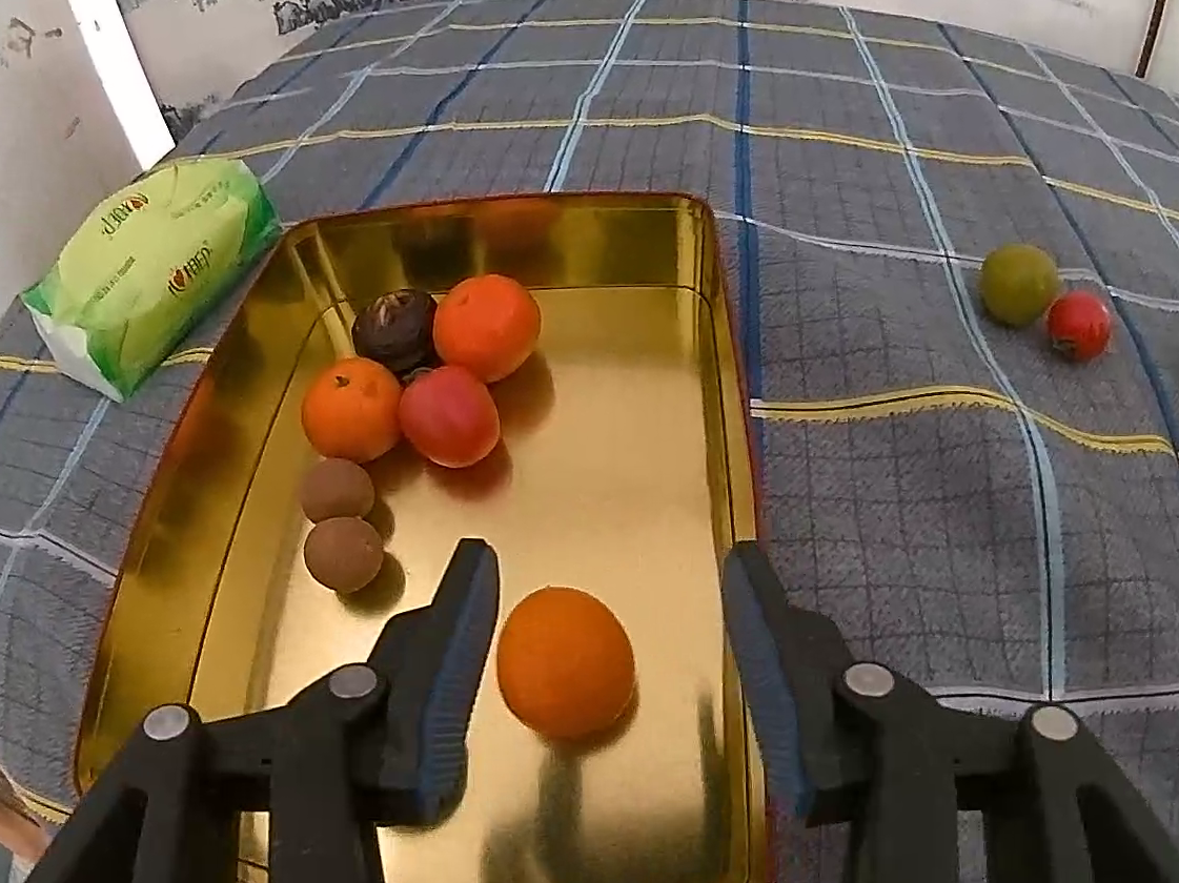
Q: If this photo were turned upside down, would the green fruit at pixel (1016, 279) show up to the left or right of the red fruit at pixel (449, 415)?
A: left
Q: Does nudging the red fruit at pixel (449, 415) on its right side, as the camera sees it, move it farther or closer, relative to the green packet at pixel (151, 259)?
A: closer
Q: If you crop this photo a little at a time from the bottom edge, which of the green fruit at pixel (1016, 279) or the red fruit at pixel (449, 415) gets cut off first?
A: the red fruit
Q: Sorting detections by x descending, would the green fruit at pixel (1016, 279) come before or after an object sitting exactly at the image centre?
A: before
